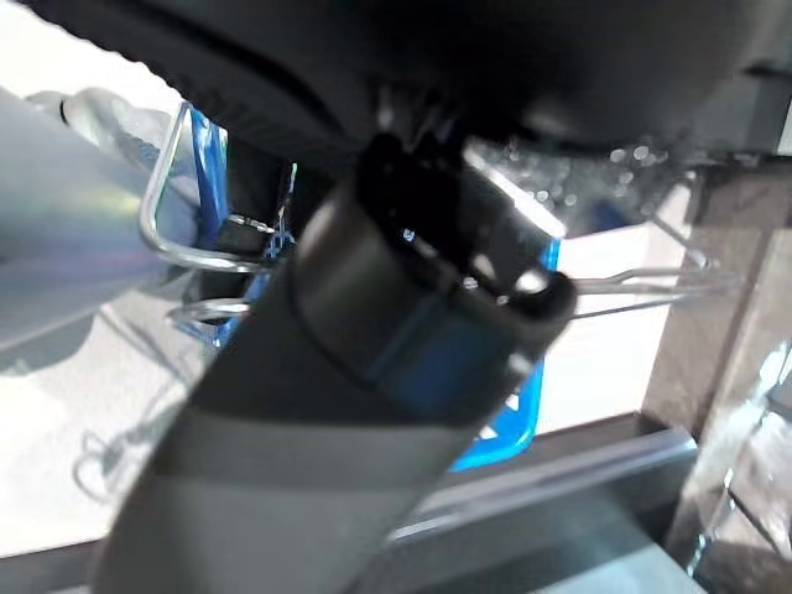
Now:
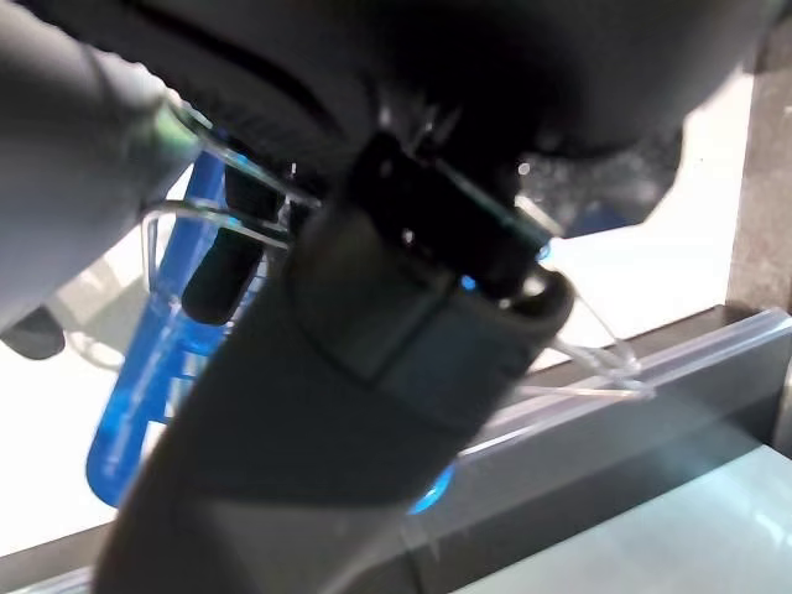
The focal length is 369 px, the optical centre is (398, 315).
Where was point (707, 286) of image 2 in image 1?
[626, 394]
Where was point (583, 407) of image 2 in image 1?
[502, 501]
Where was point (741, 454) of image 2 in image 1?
[636, 549]
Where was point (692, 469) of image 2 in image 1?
[594, 558]
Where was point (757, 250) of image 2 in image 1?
[674, 373]
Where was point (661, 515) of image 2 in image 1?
out of view
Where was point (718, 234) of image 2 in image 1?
[643, 352]
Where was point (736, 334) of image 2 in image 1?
[644, 447]
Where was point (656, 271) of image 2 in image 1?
[586, 377]
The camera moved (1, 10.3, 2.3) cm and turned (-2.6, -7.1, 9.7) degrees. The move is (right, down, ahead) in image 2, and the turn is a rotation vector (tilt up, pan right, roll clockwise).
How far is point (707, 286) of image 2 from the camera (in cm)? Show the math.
In image 1: (626, 394)
Lens distortion: small
Corrected for the turn = (626, 394) rotated by (2.6, 7.1, -9.7) degrees = (703, 336)
Parallax in y = 336 - 286 = 50 px
Pixels from centre = 336 - 315 = 21 px
Depth = (focal length * move down - pixels from centre * move ahead) / parallax = (369 * 10.3 - 21 * 2.3) / 50 = (3800.7 - 48.3) / 50 = 3752.4 / 50 = 75.0 cm
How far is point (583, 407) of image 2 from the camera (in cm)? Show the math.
In image 1: (502, 501)
Lens distortion: small
Corrected for the turn = (502, 501) rotated by (2.6, 7.1, -9.7) degrees = (580, 465)
Parallax in y = 465 - 407 = 58 px
Pixels from centre = 465 - 315 = 150 px
Depth = (focal length * move down - pixels from centre * move ahead) / parallax = (369 * 10.3 - 150 * 2.3) / 58 = (3800.7 - 345) / 58 = 3455.7 / 58 = 59.6 cm
